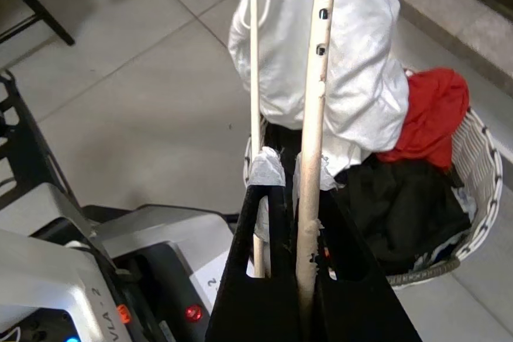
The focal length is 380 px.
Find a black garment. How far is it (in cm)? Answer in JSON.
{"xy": [409, 215], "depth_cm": 48.9}
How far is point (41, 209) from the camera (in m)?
0.443
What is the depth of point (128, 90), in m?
1.070
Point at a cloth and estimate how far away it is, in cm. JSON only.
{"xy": [437, 97], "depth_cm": 52.6}
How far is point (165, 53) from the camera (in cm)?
107.7
